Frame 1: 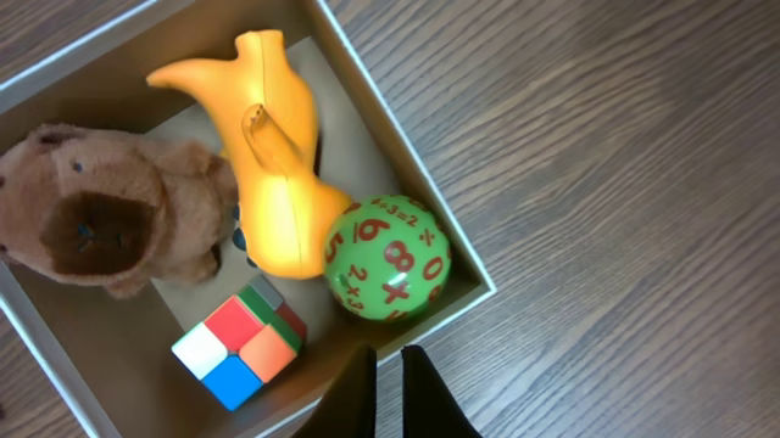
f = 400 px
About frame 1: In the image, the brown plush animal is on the left.
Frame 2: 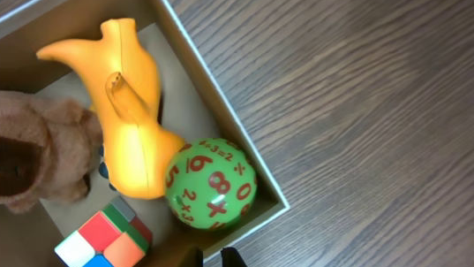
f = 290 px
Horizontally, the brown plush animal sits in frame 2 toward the left.
